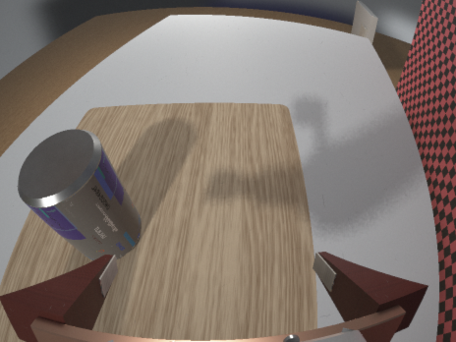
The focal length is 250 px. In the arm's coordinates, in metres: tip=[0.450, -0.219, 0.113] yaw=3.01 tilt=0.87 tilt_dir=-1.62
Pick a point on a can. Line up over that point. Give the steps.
Can: pixel (80, 195)
Going straight down, the gripper lands at: (221, 297)
Gap right in the picture ≈ -0.084 m
Gap up in the picture ≈ 0.041 m
Picture right, in the arm's axes = (cos(yaw), sin(yaw)) = (cos(3.01), sin(3.01)) = (-0.991, 0.131)
Picture up, in the arm's axes = (-sin(yaw), cos(yaw)) = (-0.131, -0.991)
Move = gap right * picture right + gap up * picture up = -0.084 * (-0.991, 0.131) + 0.041 * (-0.131, -0.991) = (0.078, -0.052) m
Target = tip + move = (0.450, -0.219) + (0.078, -0.052) = (0.528, -0.271) m
Length of the move = sqrt(0.078^2 + (-0.052)^2) = 0.094 m
Lined up already (within 0.02 m)? 0.094 >= 0.02, so no
